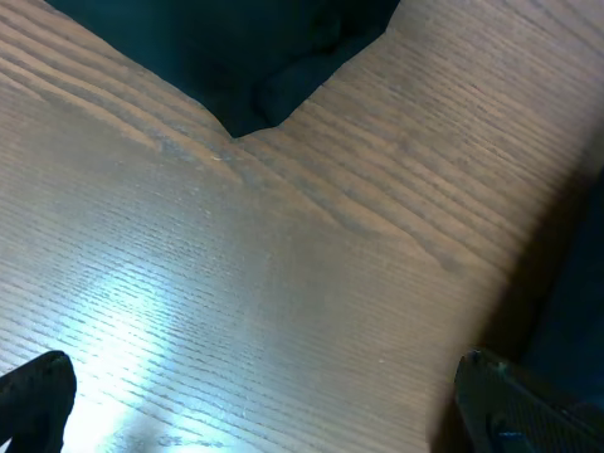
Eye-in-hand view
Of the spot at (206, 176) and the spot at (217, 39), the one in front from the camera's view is the spot at (217, 39).
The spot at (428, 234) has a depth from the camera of 313 millimetres.
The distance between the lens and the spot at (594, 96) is 330 millimetres.
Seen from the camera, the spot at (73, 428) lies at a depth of 271 millimetres.
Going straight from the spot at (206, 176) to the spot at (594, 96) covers 301 millimetres.
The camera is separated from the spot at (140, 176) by 263 millimetres.
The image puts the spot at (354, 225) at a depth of 300 millimetres.
